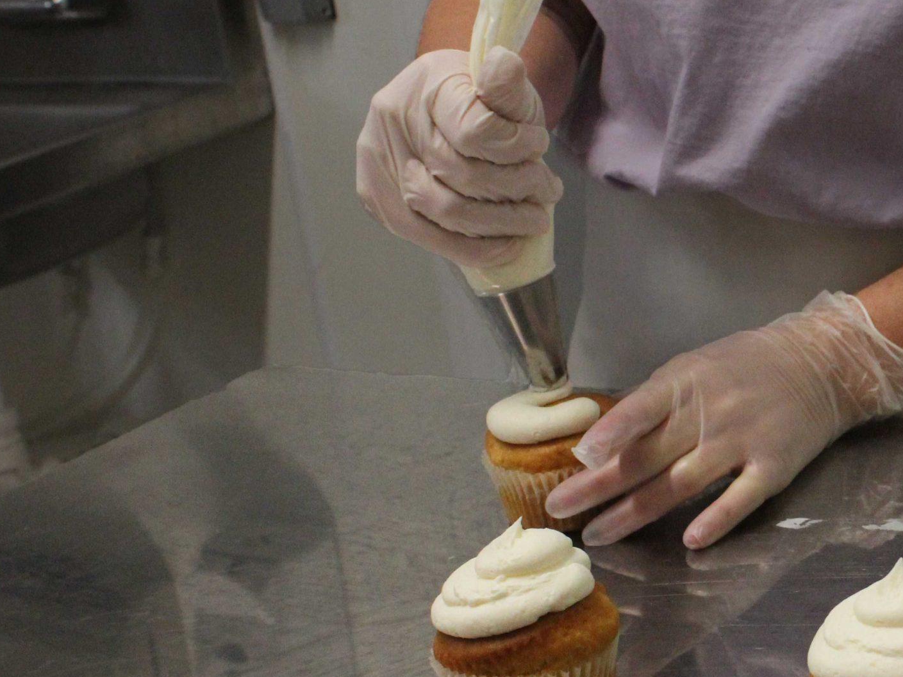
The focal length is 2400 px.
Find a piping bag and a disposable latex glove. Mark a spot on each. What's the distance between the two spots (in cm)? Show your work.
Piping bag: at (511, 26), depth ≈ 99.5 cm
Disposable latex glove: at (737, 421), depth ≈ 103.9 cm
Offset in the image plane ≈ 19.1 cm
Depth offset = 103.9 − 99.5 = 4.4 cm
Straight-line distance = √(offset in the image plane² + depth offset²) = √(19.1² + 4.4²) = 19.6 cm
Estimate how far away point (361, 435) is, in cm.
116.8
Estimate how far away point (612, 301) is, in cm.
121.8
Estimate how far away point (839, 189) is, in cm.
110.1
